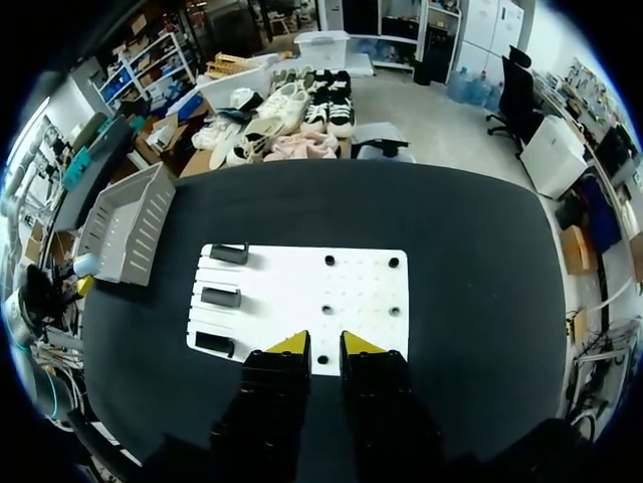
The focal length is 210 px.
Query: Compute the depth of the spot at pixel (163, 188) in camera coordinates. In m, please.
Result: 0.319 m
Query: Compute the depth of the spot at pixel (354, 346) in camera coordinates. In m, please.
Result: 0.090 m
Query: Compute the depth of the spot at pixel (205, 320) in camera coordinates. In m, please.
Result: 0.251 m
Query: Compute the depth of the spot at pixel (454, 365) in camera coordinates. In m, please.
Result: 0.211 m
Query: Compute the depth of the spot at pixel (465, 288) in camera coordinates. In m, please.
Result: 0.247 m
